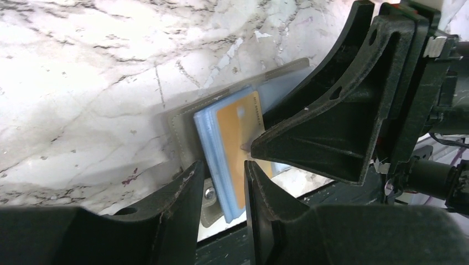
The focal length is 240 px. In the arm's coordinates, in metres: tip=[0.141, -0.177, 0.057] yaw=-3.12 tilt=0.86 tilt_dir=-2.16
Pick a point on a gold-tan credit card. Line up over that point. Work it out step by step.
Gold-tan credit card: pixel (239, 146)
Where the gripper would land: (207, 156)
Offset right in the image ≈ 0.028 m
Offset up in the image ≈ 0.003 m
Image right, in the arm's axes = (cos(yaw), sin(yaw)) = (cos(-3.12), sin(-3.12)) = (-1.000, -0.022)
Image up, in the arm's axes = (-sin(yaw), cos(yaw)) = (0.022, -1.000)
Move = offset right × image right + offset up × image up = 0.028 × (-1.000, -0.022) + 0.003 × (0.022, -1.000) = (-0.028, -0.004) m
Target = tip + move = (0.141, -0.177) + (-0.028, -0.004) = (0.113, -0.181) m
Distance to move = √((-0.028)² + (-0.004)²) = 0.028 m
Lined up before moving (within 0.02 m)? 0.028 ≥ 0.02, so no
